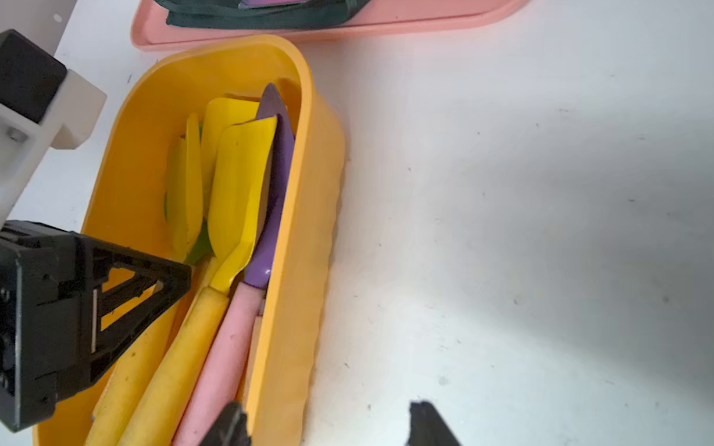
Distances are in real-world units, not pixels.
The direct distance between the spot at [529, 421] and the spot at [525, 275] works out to 6 cm.
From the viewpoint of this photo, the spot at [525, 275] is 19 cm away.
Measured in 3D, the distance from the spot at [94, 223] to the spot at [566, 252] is 26 cm.
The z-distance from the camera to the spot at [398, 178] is 23 cm.
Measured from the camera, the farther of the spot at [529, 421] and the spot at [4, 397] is the spot at [529, 421].
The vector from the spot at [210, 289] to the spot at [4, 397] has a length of 10 cm.
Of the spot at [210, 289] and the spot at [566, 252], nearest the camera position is the spot at [566, 252].
